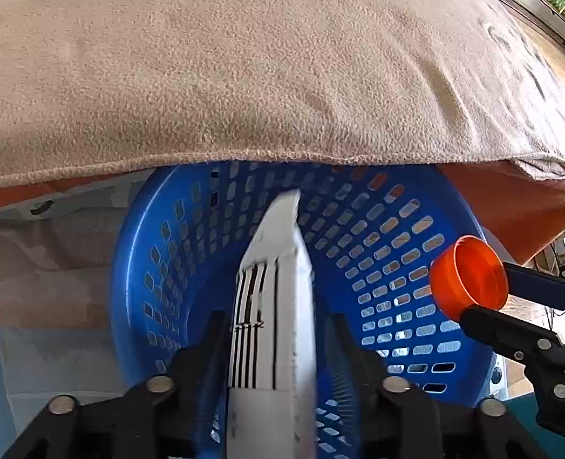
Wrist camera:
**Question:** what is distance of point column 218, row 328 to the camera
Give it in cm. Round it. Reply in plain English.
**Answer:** It's 10 cm away.

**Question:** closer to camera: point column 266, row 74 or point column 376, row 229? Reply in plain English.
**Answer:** Point column 266, row 74 is closer.

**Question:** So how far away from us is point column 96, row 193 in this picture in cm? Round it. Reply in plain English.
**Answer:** I'd say 37 cm.

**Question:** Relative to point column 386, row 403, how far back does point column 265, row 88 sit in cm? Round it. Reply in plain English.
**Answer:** It's 7 cm farther away.

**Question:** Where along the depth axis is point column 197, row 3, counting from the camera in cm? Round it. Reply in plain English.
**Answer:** Somewhere near 15 cm.

